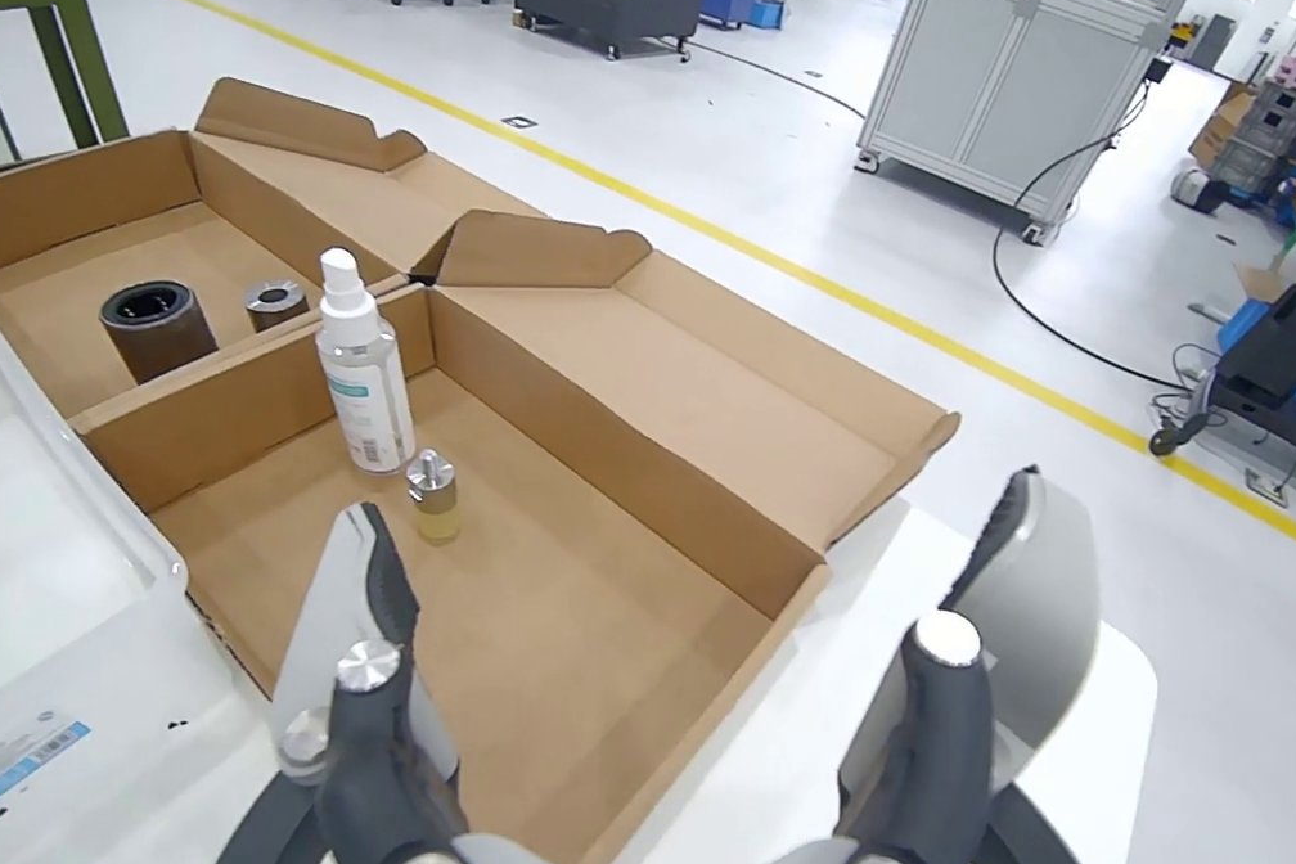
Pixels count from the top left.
How much distance separates the camera from the bottle at pixel (360,365)?
1: 6.1 in
2: 12.8 in
2: 12.8 in
Measure the width of the bottle at pixel (360,365) from the image.
1: 4.9 in
2: 2.3 in
3: 3.3 in
4: 1.6 in
4: 1.6 in
